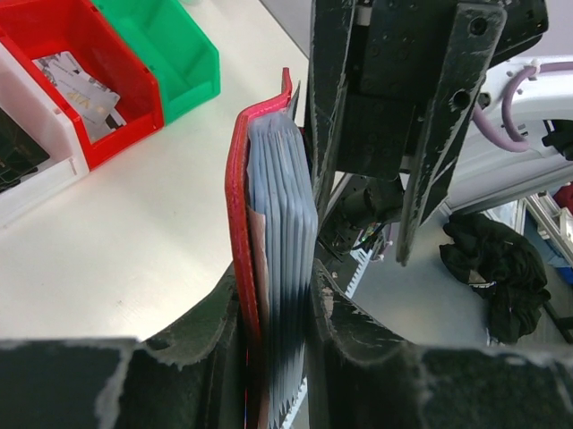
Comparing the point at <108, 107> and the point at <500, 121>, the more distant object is the point at <108, 107>.
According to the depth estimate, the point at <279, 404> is 10.6 cm from the camera.
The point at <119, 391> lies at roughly 3.3 cm from the camera.
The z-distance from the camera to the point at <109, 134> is 43.9 cm.
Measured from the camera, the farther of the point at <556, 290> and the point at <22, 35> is the point at <556, 290>.
